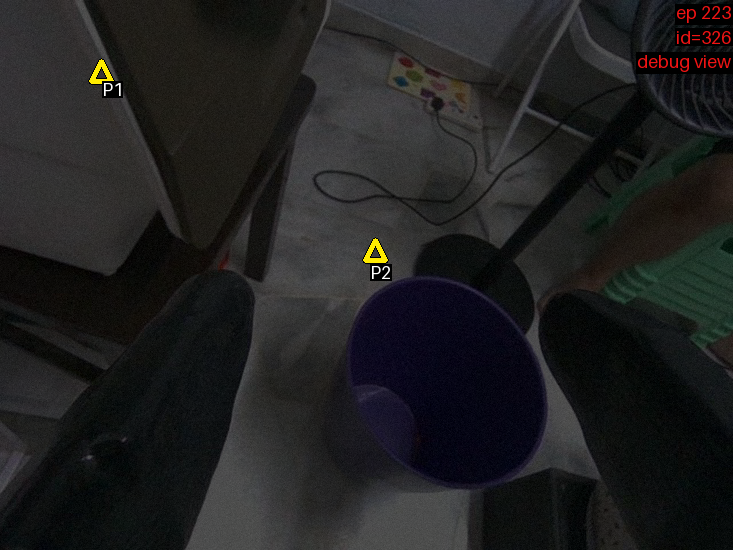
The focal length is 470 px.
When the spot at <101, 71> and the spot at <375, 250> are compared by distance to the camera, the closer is the spot at <101, 71>.
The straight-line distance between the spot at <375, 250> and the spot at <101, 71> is 87.6cm.
